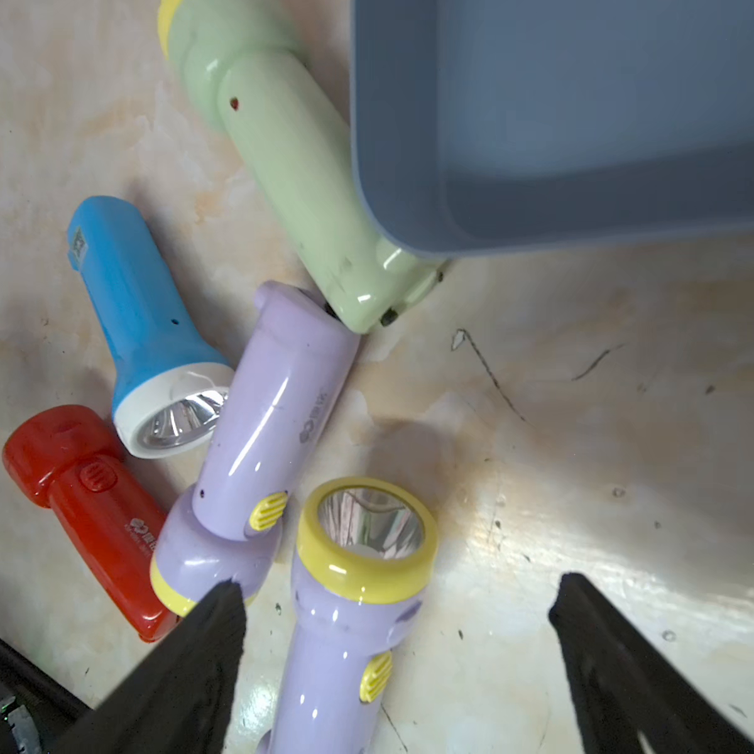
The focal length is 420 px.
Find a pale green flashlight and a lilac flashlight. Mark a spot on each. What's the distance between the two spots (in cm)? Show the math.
Pale green flashlight: at (295, 164), depth ≈ 13.3 cm
Lilac flashlight: at (354, 627), depth ≈ 12.3 cm
Offset in the image plane ≈ 13.2 cm
Depth offset = 13.3 − 12.3 = 1.0 cm
Distance = √(offset in the image plane² + depth offset²) = √(13.2² + 1.0²) = 13.2 cm
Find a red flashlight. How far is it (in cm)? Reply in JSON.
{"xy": [92, 509], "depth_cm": 20.4}
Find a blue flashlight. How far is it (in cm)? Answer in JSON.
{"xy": [139, 313], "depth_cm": 17.9}
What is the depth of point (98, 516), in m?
0.202
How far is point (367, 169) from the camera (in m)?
0.114
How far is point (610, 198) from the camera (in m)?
0.122
